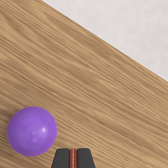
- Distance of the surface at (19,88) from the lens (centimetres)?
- About 28.1 centimetres from the camera.
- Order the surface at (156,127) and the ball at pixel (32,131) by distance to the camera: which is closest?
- Looks like the ball at pixel (32,131).
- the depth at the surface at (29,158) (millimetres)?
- It's roughly 276 millimetres from the lens.
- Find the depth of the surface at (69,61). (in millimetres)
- I'd estimate 302 millimetres.
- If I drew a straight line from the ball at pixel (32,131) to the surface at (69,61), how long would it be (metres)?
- About 0.116 metres, straight-line.
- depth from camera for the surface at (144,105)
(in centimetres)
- Estimated at 32.6 centimetres.
